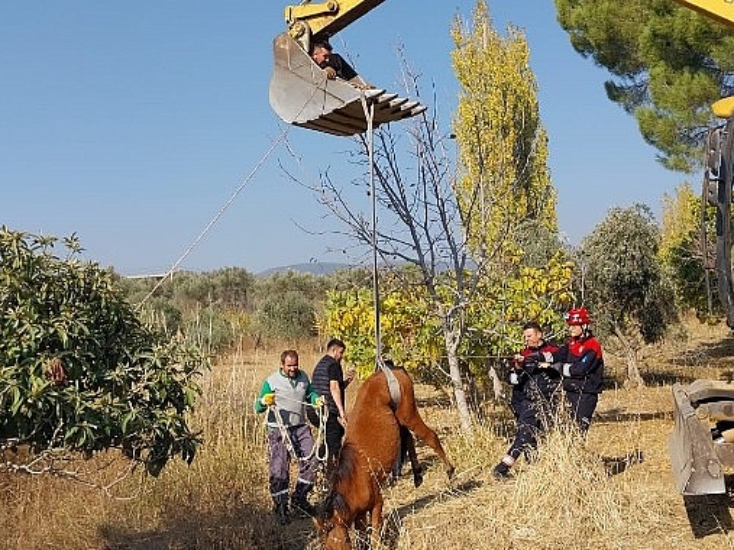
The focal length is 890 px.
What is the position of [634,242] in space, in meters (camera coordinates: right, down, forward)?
(4.54, -0.55, 15.05)

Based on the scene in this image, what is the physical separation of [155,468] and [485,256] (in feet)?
17.4

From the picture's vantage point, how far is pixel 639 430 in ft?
33.8

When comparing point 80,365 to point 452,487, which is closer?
point 80,365

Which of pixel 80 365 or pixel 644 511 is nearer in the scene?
pixel 80 365

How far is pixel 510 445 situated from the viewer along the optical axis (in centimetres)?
883

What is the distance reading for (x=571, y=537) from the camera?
20.3 ft

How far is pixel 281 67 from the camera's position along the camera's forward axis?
6400 millimetres

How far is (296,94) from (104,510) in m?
3.95

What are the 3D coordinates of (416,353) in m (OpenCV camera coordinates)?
(0.61, 0.98, 11.01)

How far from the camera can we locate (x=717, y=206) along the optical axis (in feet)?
19.5

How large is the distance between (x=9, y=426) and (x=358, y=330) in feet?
24.8

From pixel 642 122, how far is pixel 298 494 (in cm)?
985

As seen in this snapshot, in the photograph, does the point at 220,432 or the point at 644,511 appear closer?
the point at 644,511

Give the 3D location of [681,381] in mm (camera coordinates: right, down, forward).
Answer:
(5400, 1829, 15261)

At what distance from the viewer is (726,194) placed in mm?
5942

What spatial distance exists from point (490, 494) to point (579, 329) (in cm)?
172

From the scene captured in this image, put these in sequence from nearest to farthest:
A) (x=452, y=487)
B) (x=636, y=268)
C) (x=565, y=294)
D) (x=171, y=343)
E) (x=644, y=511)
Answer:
(x=171, y=343) < (x=644, y=511) < (x=452, y=487) < (x=565, y=294) < (x=636, y=268)

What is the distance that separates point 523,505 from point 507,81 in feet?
73.4

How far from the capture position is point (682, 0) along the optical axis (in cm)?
674

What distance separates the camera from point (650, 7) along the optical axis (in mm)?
14362

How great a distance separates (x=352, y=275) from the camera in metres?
12.5

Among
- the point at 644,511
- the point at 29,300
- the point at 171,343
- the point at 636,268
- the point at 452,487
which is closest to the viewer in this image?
the point at 29,300
